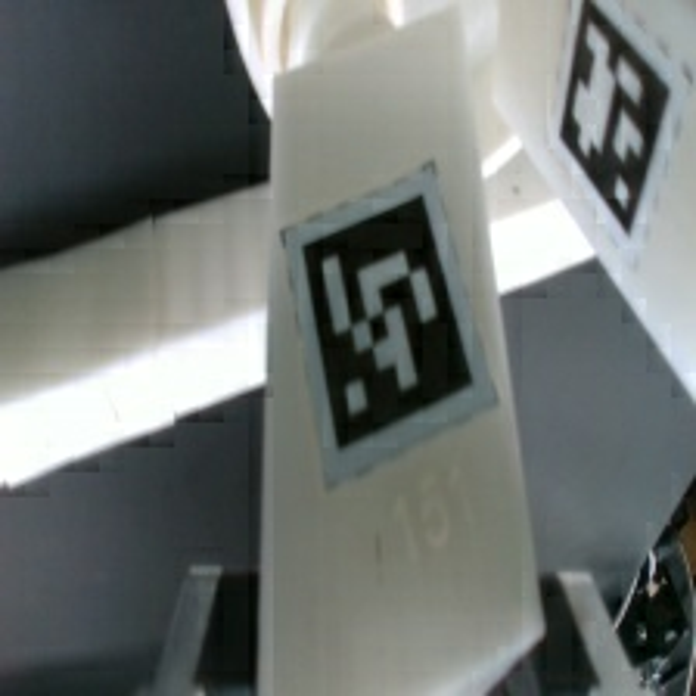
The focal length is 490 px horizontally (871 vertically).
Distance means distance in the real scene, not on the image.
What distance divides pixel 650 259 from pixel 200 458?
0.178 meters

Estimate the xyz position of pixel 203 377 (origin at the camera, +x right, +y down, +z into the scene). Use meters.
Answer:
(-0.045, 0.006, 0.148)

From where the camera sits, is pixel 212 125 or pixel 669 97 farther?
pixel 212 125

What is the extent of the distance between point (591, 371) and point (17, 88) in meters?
0.264

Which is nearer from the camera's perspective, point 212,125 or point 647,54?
point 647,54

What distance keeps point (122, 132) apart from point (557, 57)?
0.114 meters

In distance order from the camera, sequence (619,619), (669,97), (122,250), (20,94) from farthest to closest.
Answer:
(619,619), (122,250), (20,94), (669,97)

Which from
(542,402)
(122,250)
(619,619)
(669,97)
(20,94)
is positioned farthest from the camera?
(619,619)

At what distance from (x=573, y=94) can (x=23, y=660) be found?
29.2 cm

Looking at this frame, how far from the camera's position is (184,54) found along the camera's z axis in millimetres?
135

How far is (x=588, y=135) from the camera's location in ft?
0.326

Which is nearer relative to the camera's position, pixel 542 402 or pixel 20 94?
pixel 20 94

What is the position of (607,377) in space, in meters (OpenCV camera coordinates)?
(0.143, 0.011, 0.277)

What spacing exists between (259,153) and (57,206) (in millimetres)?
59

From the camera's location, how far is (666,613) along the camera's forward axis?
51.8 cm

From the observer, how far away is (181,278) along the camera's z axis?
0.146 metres

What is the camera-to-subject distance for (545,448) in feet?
0.974

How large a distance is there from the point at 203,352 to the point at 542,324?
0.164 m

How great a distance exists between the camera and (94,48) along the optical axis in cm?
12.8

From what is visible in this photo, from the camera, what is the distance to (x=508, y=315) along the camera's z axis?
226 mm

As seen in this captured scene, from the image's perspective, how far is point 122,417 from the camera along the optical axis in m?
0.146

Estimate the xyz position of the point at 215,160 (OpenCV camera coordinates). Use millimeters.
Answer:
(-42, -32, 152)

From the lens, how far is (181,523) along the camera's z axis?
0.235m
